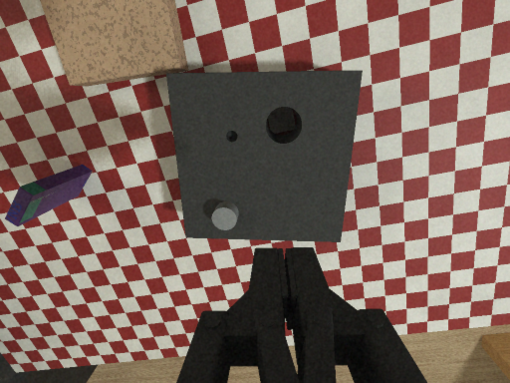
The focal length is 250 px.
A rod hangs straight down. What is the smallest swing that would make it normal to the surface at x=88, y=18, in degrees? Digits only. 0
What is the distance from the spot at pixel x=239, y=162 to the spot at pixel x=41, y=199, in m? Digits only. 0.19
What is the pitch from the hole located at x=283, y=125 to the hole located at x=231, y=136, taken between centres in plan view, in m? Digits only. 0.04
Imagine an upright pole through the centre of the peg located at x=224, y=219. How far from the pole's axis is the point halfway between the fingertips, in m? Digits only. 0.06
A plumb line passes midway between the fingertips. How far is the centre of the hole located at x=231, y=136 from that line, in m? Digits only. 0.05
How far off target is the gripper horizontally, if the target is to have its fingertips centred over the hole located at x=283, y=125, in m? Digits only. 0.04
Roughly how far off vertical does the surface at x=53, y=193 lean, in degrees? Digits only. 0
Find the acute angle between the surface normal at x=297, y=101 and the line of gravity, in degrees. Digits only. 0
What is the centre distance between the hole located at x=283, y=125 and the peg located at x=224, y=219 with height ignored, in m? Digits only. 0.10
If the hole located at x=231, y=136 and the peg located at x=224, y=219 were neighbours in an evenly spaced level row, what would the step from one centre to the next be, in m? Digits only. 0.07
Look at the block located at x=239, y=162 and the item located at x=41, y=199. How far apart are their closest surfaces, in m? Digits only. 0.12
